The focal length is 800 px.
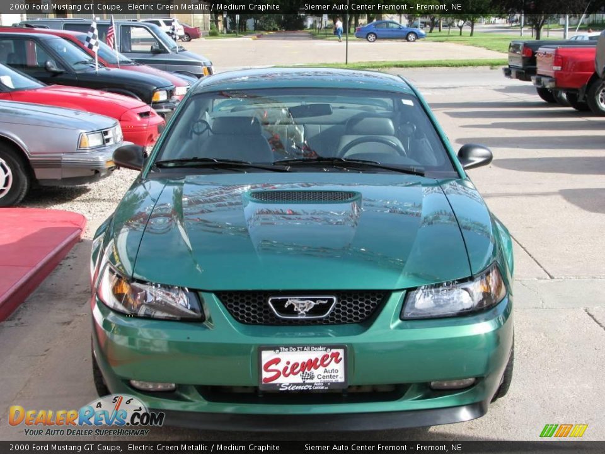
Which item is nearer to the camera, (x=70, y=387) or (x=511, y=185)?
(x=70, y=387)

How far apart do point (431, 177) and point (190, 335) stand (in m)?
1.82

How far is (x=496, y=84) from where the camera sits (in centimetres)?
2314

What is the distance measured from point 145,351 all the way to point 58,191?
6.54 m

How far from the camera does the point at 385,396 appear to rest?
118 inches

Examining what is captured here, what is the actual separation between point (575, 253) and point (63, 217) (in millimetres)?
4462

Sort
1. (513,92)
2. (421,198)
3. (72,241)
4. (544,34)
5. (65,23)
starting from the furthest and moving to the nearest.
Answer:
(544,34) → (513,92) → (65,23) → (72,241) → (421,198)

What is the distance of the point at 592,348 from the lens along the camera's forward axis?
446cm

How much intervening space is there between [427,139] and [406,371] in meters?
1.98

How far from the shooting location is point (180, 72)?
56.1 feet

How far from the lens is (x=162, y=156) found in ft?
14.7

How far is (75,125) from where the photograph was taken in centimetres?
801

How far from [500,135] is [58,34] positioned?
7.52 metres

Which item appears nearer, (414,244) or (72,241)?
(414,244)

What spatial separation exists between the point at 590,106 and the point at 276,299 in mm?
13903

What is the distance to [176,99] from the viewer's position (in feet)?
42.0

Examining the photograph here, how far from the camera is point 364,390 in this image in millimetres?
3016

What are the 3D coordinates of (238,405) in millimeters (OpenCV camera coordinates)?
(-237, 661, 2943)

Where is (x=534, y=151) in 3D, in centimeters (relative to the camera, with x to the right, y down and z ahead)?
(344, -113, 1183)

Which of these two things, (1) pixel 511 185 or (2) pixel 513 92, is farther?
(2) pixel 513 92

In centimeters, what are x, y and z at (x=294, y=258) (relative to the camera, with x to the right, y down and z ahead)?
(-3, 12, 309)

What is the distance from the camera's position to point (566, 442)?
134 inches

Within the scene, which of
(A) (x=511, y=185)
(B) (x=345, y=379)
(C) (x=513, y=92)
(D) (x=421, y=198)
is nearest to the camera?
(B) (x=345, y=379)
